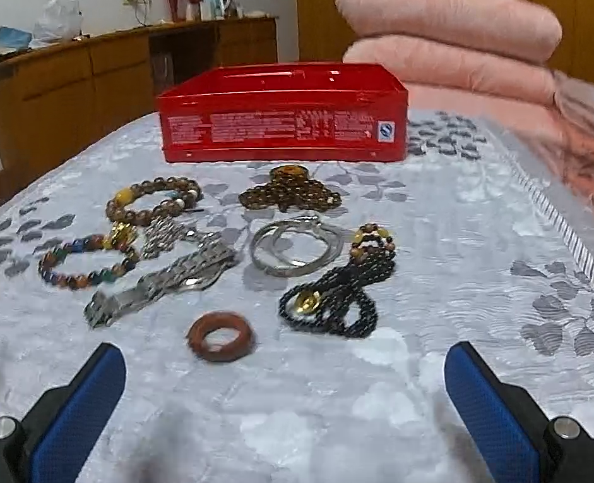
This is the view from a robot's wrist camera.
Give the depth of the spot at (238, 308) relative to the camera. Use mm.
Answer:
195 mm
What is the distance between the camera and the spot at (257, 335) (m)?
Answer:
0.177 m
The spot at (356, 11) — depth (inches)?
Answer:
37.9 in
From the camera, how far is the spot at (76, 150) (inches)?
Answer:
60.7 in
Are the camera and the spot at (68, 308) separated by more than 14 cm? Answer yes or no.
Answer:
Yes
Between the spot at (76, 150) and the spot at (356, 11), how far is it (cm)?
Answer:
133.9 cm
